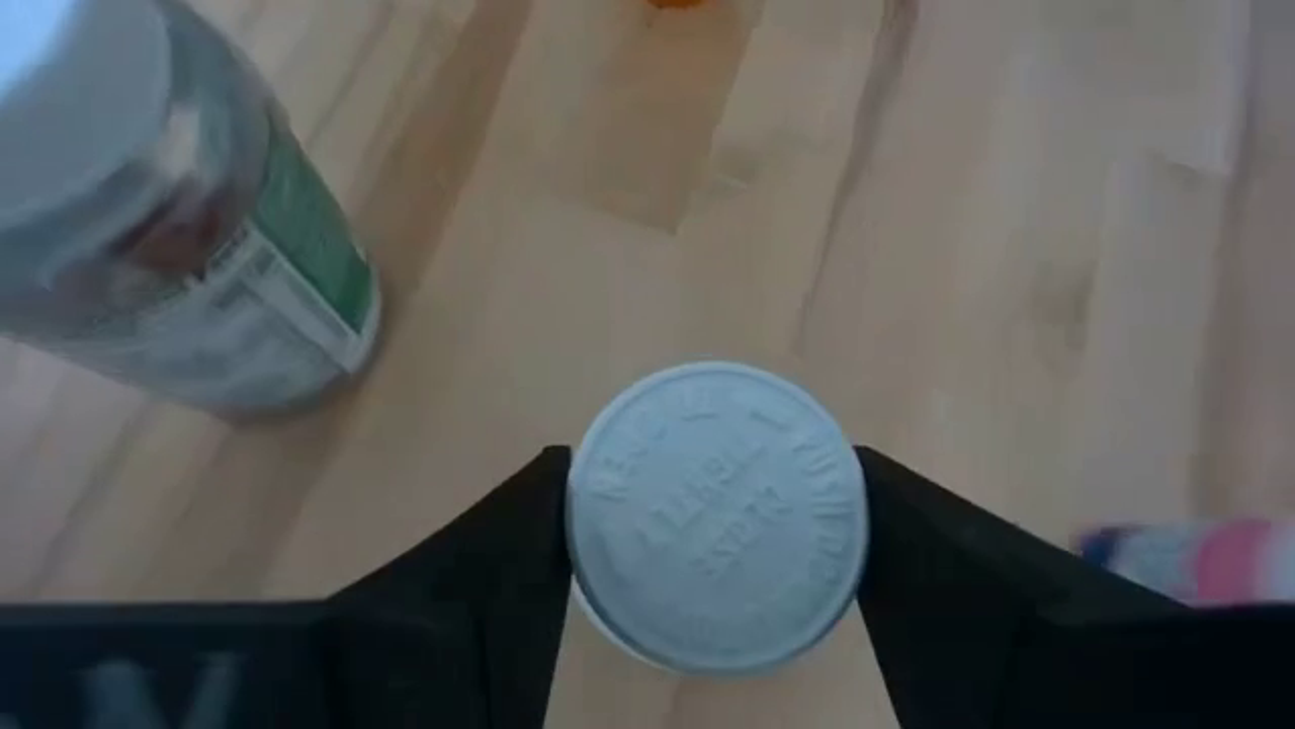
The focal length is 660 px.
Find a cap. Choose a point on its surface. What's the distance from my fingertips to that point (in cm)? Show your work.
Where the fingertips would meet: pixel (713, 484), depth ≈ 11.0 cm
Cap: pixel (717, 505), depth ≈ 9.2 cm
Forward = object depth − fingertip depth = 9.2 − 11.0 = -1.8 cm
Right of the fingertips ≈ -0.1 cm
Down from the fingertips ≈ 0.0 cm
Straight-line distance = √(forward² + right² + down²) = √((-1.8)² + (-0.1)² + 0.0²) = 1.8 cm
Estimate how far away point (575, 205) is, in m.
0.209
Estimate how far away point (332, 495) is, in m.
0.175
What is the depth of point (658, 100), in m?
0.224
